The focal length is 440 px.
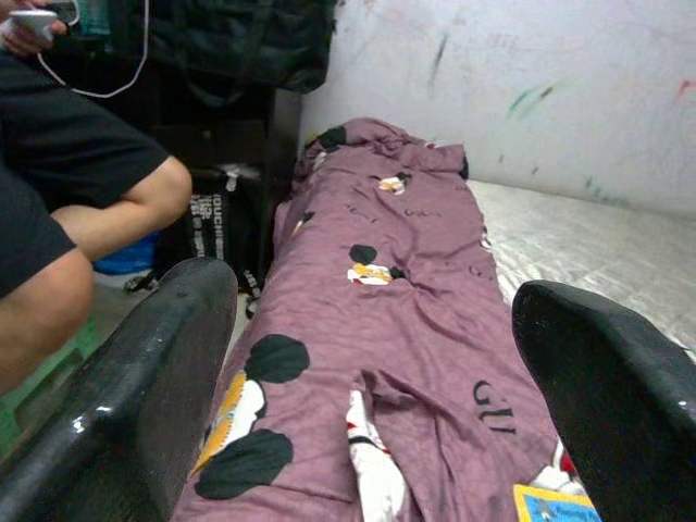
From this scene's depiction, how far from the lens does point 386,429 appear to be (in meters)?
0.458

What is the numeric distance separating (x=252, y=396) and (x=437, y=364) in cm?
25.9

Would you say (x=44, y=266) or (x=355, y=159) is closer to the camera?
(x=44, y=266)

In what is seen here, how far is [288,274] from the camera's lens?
0.802 metres

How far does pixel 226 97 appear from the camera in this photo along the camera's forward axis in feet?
3.363

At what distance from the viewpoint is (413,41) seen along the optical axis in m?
1.328

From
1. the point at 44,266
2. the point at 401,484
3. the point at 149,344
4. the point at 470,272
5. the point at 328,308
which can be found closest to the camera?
the point at 149,344

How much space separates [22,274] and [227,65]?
0.631 meters

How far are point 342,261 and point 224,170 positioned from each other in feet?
1.691

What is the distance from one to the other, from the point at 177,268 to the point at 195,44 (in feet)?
3.425

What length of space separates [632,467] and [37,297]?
69.3 centimetres

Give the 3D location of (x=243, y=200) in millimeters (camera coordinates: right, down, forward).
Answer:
(-294, -164, 1234)

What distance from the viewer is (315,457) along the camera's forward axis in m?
0.466

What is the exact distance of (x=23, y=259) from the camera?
0.567 metres

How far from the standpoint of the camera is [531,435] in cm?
52.1

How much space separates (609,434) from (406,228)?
0.932 meters

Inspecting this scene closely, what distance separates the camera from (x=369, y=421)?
0.459m

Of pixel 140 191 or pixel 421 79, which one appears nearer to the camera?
pixel 140 191

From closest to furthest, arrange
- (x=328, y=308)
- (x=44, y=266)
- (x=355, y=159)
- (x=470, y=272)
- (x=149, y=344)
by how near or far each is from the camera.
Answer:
1. (x=149, y=344)
2. (x=44, y=266)
3. (x=328, y=308)
4. (x=470, y=272)
5. (x=355, y=159)

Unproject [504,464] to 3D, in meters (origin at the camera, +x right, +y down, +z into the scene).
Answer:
(0.168, 0.222, 0.475)

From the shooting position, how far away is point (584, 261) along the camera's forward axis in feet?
3.456

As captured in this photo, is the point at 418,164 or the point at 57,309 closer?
the point at 57,309

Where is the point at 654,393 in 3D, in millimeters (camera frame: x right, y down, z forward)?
(40, 18, 58)
